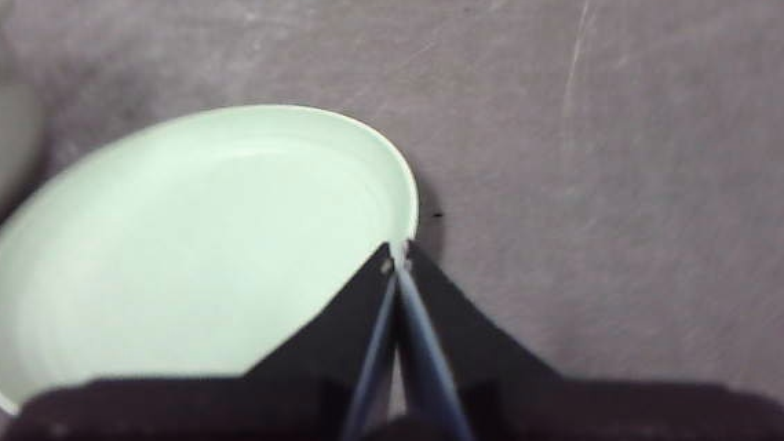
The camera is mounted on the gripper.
teleop check: sideways distance from claw to the plate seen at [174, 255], in mm?
109 mm to the left
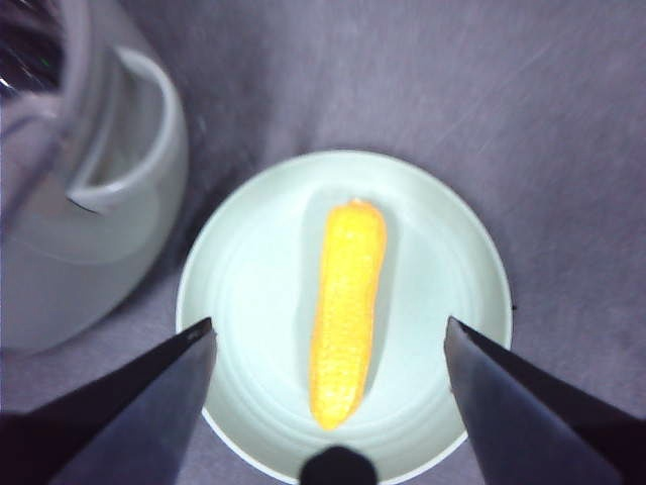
teleop check: sideways distance from claw to the plate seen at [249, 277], in mm?
54 mm to the left
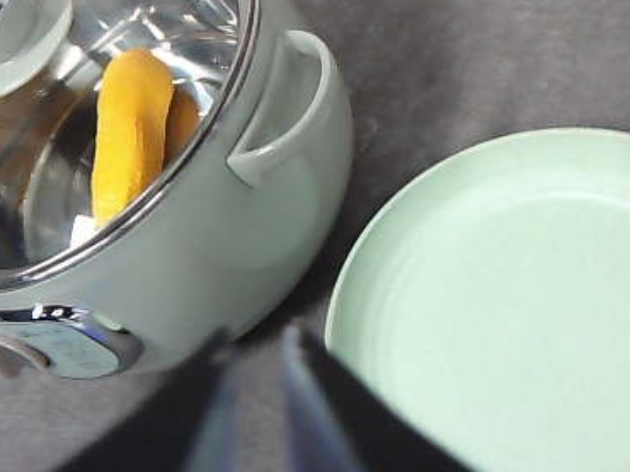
teleop check: sideways distance from claw to the plate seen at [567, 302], in mm?
141 mm to the right
